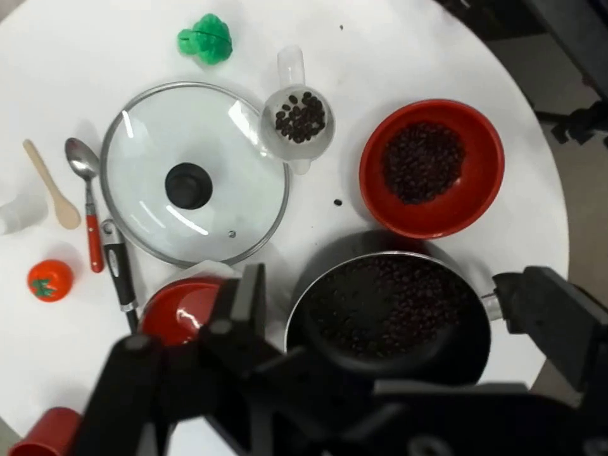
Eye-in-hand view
[INFO] camera-nearest of pixel x=139, y=423 and pixel x=201, y=429: Pixel x=139, y=423
[INFO] pixel x=28, y=257 → pixel x=442, y=340 length: 59.6 cm
[INFO] distance from camera to pixel x=442, y=340: 66.5 cm
[INFO] camera depth of pixel x=28, y=257: 65.1 cm
[INFO] pixel x=101, y=261 range from camera: 63.2 cm
[INFO] sensor-to-pixel x=591, y=161 distance: 136.6 cm
